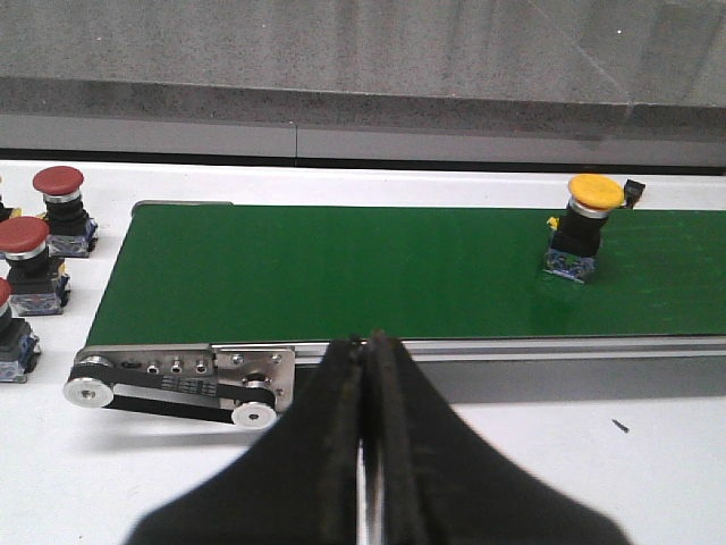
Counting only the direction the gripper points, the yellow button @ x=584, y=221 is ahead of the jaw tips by 29.0cm.
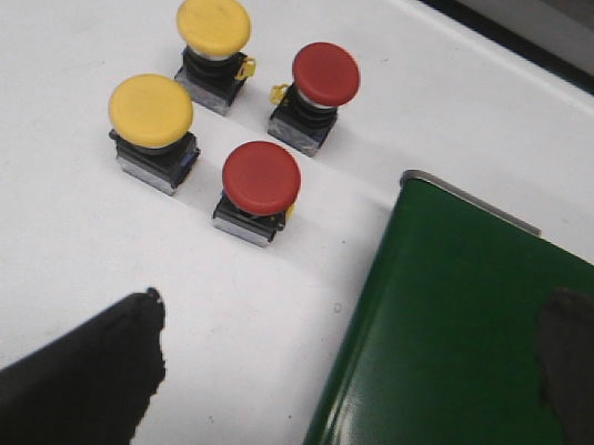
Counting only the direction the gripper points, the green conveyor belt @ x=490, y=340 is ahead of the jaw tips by 13.9cm.
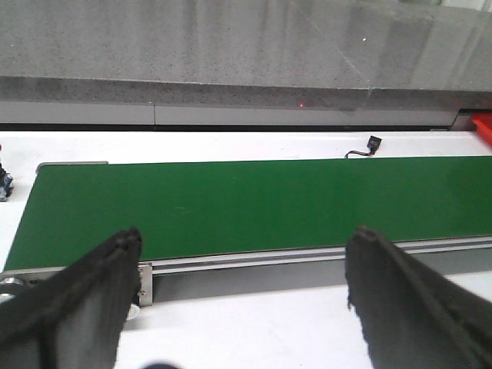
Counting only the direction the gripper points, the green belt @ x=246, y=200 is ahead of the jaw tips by 31.0cm.
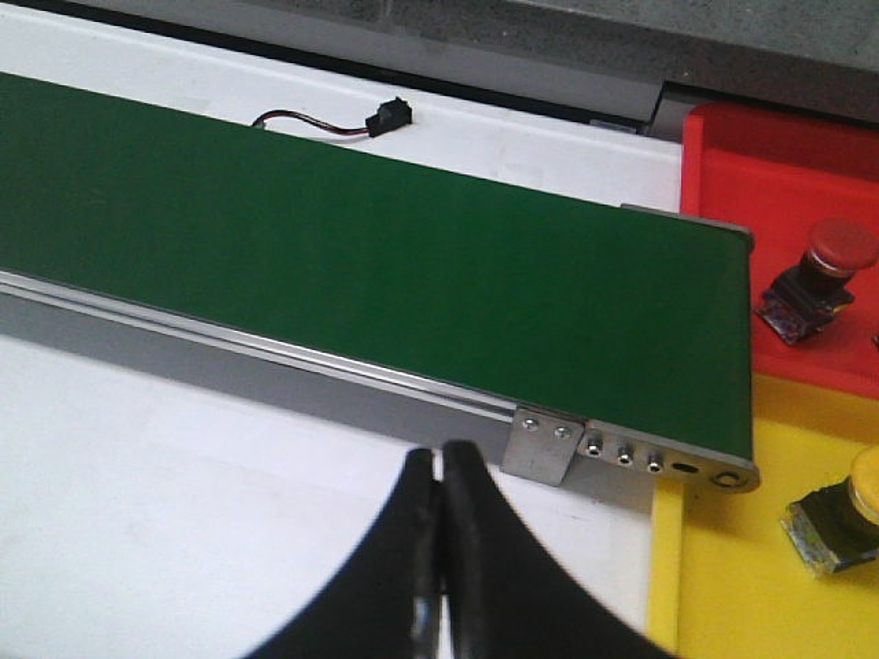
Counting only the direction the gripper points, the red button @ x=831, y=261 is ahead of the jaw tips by 26.2cm.
